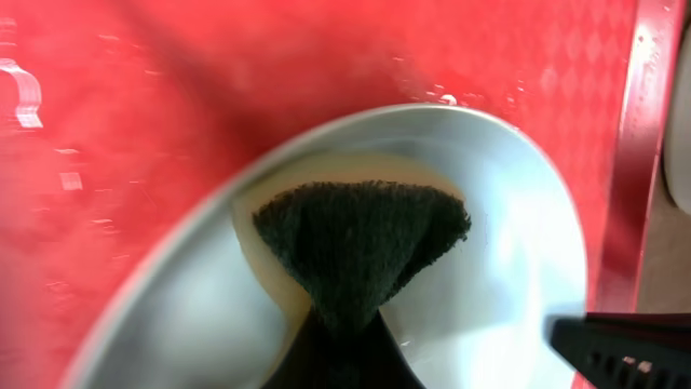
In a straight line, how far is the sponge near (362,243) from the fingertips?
approx. 27mm
